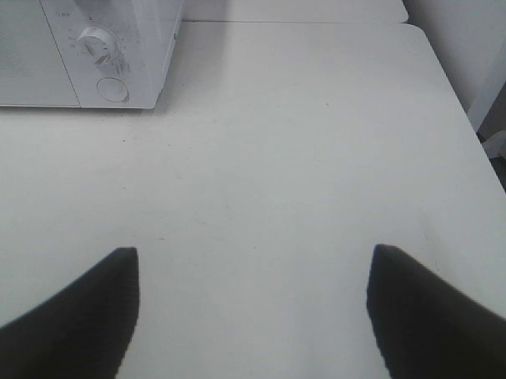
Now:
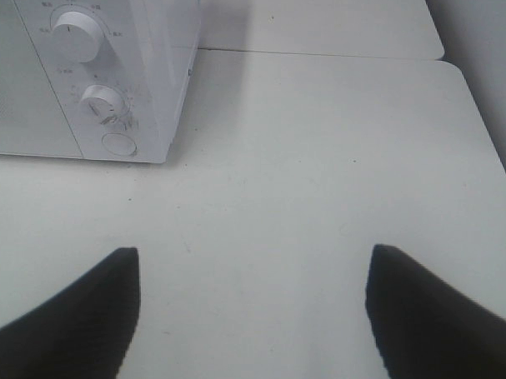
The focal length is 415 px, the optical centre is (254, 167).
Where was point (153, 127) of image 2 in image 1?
[143, 70]
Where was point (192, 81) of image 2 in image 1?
[178, 46]
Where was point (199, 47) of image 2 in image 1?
[183, 19]
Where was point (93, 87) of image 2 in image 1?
[88, 29]
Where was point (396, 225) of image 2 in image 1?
[365, 151]
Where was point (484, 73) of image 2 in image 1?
[444, 30]
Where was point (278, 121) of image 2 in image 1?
[258, 75]
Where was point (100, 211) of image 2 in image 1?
[97, 151]
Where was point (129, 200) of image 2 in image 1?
[123, 141]
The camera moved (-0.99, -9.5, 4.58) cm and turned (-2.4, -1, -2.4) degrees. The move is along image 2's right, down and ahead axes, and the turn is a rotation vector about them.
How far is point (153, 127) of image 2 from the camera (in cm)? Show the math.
Same point in image 1: (143, 70)
Lens distortion: small
Corrected for the turn = (143, 70) rotated by (2.4, 1, 2.4) degrees = (154, 47)
Shift in y = 47 - 127 = -80 px
Pixels from centre = 47 - 167 = -120 px
Depth = (focal length * move down - pixels from centre * move ahead) / shift = (415 * (-9.5) - (-120) * 4.58) / (-80) = (-3942.5 - (-549.6)) / (-80) = -3392.9 / (-80) = 42.4 cm
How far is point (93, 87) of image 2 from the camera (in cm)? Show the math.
Same point in image 1: (88, 29)
Lens distortion: small
Corrected for the turn = (88, 29) rotated by (2.4, 1, 2.4) degrees = (100, 4)
Shift in y = 4 - 87 = -83 px
Pixels from centre = 4 - 167 = -163 px
Depth = (focal length * move down - pixels from centre * move ahead) / shift = (415 * (-9.5) - (-163) * 4.58) / (-83) = (-3942.5 - (-746.54)) / (-83) = -3195.96 / (-83) = 38.5 cm
